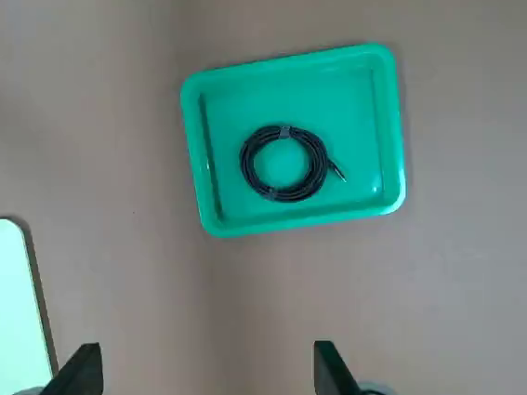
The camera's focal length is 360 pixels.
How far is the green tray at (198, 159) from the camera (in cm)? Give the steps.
Real size ≈ 33.9 cm
Edge pixels: (190, 157), (400, 125)
Size in the image = √((400 − 190)² + (157 − 125)²) = 212 px
Depth = focal length × real size ÷ size in the image = 360 × 33.9 ÷ 212 = 57.6 cm
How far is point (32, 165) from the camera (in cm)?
62.2
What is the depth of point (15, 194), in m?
0.630
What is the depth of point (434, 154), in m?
0.586
